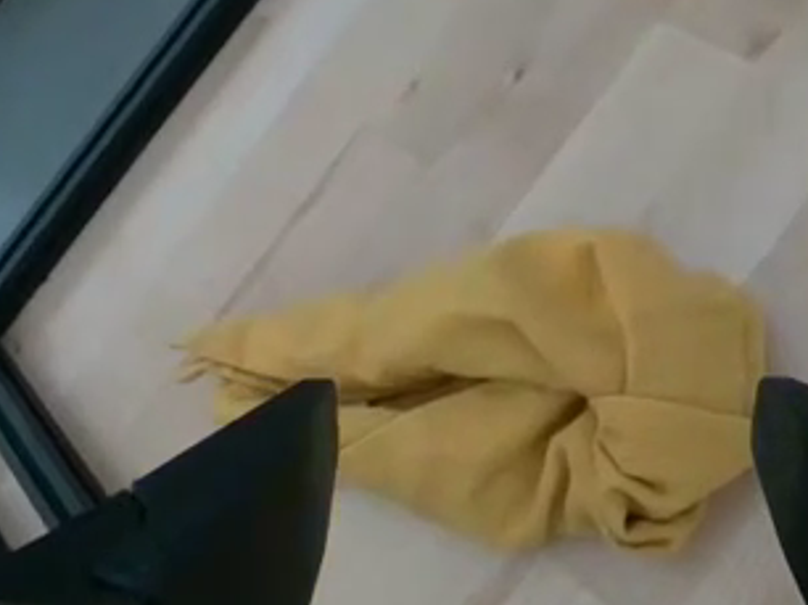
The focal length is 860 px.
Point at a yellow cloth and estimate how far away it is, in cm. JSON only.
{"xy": [547, 368], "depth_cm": 25.8}
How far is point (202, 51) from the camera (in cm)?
45.3
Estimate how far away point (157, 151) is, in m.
0.45
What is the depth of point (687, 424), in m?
0.24
